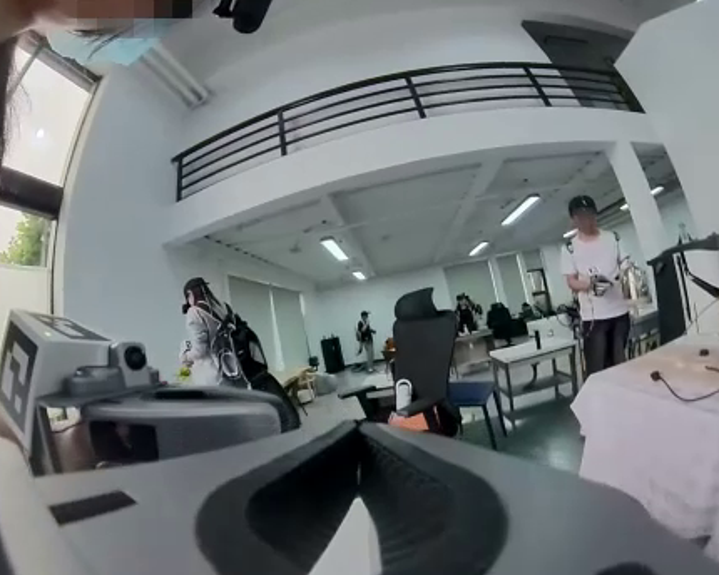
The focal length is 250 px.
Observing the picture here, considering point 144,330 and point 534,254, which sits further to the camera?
point 534,254

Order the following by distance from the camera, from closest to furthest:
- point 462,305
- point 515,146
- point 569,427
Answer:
1. point 569,427
2. point 515,146
3. point 462,305

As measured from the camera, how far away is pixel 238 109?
2761 mm

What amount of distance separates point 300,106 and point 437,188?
1.94 metres

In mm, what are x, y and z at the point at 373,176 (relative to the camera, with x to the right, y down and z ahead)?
(129, -1056, 2288)

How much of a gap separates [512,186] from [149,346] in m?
5.04

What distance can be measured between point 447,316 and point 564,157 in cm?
319.5

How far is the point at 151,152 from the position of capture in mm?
2391

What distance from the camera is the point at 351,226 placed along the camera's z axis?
3.54 m

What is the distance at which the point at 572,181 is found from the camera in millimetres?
3109

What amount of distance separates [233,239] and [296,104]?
2.07m

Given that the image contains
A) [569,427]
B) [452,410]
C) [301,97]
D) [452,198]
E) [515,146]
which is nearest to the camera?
[452,410]

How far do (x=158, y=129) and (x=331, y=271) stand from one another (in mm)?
3909

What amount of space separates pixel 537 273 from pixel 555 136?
3.62 m

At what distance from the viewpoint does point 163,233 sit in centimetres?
253.5

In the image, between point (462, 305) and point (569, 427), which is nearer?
point (569, 427)

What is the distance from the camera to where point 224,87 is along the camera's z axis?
285.6cm

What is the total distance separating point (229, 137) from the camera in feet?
8.85

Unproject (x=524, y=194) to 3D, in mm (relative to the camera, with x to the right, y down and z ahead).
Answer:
(2628, -1527, 3498)

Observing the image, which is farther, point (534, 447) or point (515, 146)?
point (515, 146)

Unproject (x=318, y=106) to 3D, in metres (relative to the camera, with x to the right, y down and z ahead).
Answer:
(-0.476, -2.076, 2.542)

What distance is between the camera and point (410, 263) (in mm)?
4987

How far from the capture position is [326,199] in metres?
2.62
